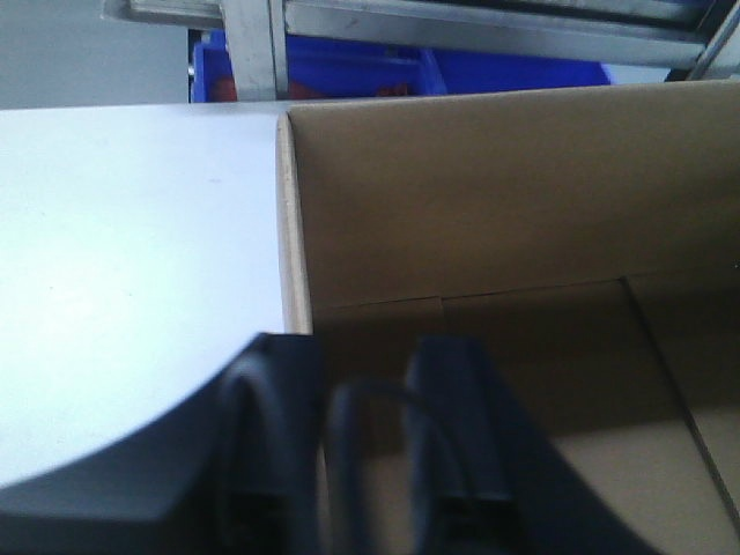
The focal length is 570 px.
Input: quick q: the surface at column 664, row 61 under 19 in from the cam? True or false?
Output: false
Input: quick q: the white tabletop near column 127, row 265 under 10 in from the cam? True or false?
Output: false
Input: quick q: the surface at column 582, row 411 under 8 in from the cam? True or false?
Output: false
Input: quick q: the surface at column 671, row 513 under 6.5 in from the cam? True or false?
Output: false
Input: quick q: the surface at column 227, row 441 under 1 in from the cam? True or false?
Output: false
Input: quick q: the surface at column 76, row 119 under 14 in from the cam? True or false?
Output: false
